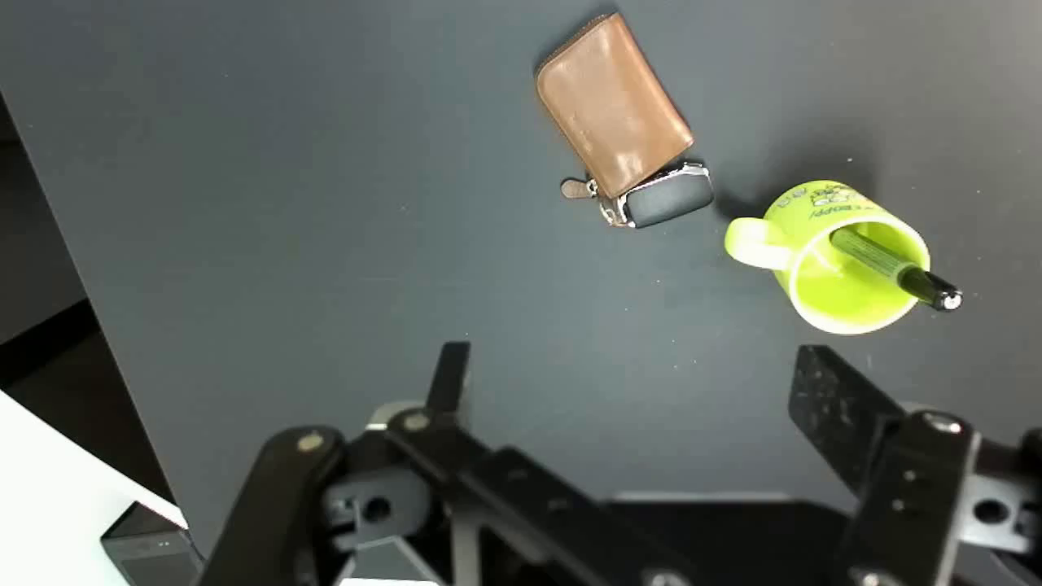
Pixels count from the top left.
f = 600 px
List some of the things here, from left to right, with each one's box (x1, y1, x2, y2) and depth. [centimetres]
1. brown leather wallet: [536, 13, 694, 199]; 43.7 cm
2. lime green mug: [725, 181, 930, 335]; 46.6 cm
3. black marker pen: [830, 226, 962, 312]; 36.4 cm

